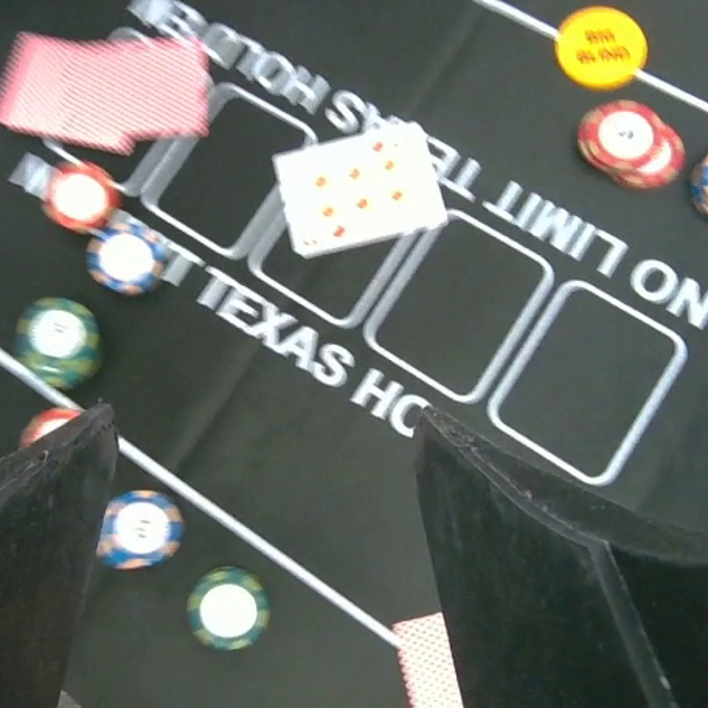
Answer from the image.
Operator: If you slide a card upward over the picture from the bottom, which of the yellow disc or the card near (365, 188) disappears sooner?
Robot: the card
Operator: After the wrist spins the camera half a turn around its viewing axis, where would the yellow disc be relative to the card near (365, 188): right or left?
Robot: left
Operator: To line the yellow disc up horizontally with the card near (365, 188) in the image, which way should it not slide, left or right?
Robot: right
